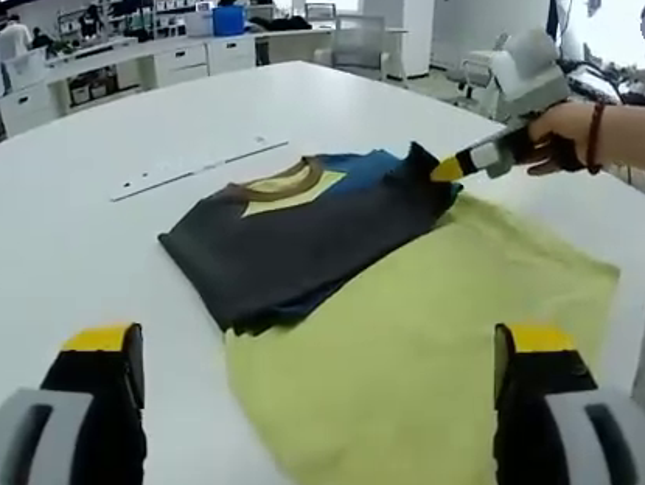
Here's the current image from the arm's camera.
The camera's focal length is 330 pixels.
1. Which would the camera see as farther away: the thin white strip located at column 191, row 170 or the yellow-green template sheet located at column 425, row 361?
The thin white strip, by depth.
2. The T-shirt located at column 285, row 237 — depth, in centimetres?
Its depth is about 32.5cm.
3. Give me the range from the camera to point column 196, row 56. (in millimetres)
Depth: 1902mm.
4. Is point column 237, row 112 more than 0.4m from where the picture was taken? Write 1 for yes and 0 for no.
1
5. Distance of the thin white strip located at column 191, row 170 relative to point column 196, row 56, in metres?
The distance is about 2.004m.
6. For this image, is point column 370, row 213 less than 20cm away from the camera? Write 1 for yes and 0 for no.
0
